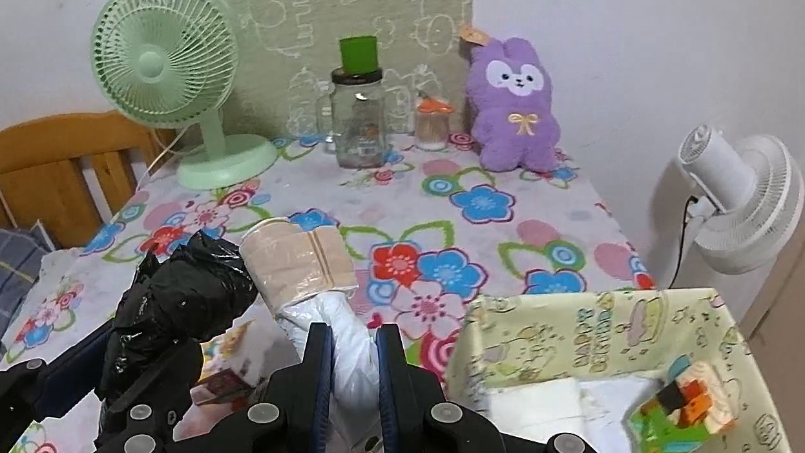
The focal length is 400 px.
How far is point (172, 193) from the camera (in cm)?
57.3
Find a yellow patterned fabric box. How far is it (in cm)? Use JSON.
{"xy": [595, 330], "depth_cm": 21.7}
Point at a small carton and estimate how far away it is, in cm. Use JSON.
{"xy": [219, 385], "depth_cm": 26.1}
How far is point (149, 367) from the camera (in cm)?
11.8
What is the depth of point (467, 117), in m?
0.658
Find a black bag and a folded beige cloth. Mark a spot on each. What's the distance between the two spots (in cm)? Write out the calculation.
Black bag: pixel (187, 304), depth ≈ 13.2 cm
Folded beige cloth: pixel (293, 262), depth ≈ 13.8 cm
Difference across the image ≈ 4.1 cm
Depth difference = 13.8 - 13.2 = 0.6 cm
Straight-line distance = √(difference across the image² + depth difference²) = √(4.1² + 0.6²) = 4.1 cm
